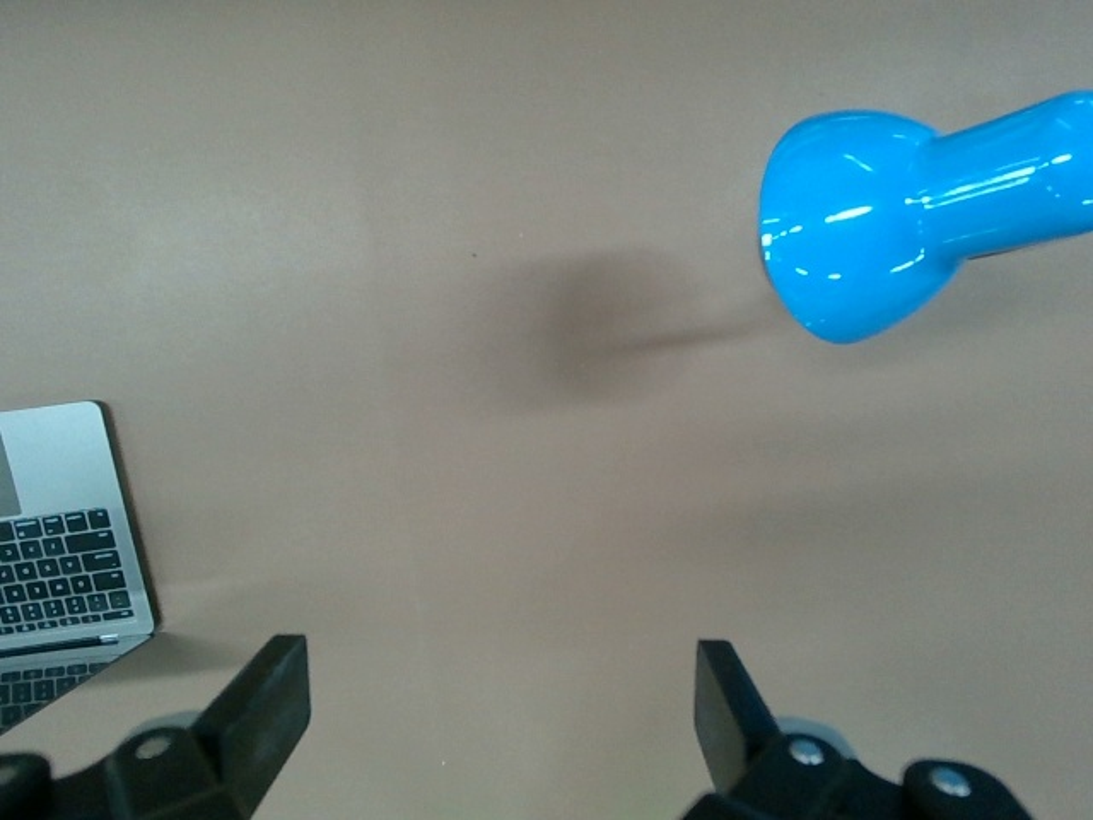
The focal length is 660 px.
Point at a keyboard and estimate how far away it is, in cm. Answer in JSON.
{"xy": [62, 576], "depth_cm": 56.9}
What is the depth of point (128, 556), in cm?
56.9
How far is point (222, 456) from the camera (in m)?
0.566
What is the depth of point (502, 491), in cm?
58.1
